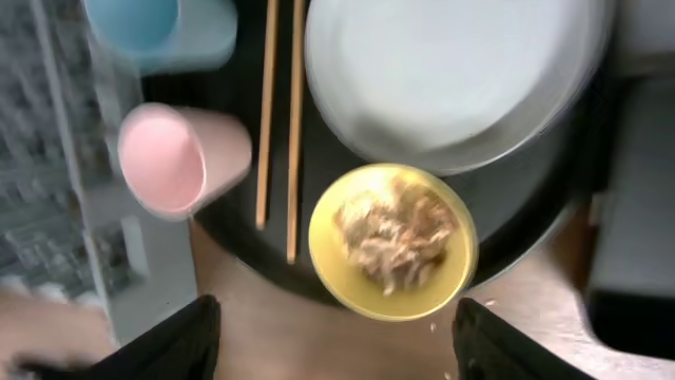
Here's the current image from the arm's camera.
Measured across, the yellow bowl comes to 0.11 metres.
